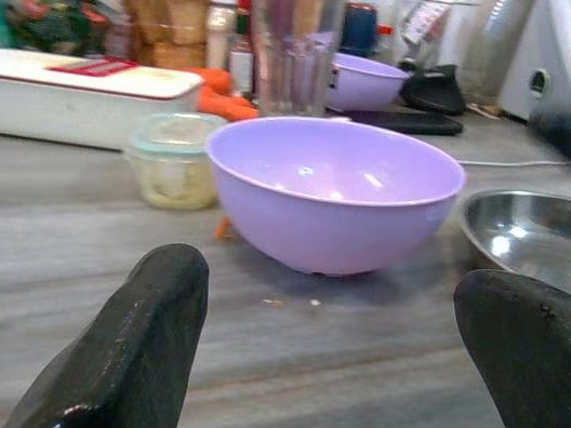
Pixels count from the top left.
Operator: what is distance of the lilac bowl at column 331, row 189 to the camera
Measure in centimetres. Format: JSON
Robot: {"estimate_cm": 29.5}
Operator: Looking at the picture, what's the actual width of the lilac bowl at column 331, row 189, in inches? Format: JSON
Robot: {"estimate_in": 4.5}
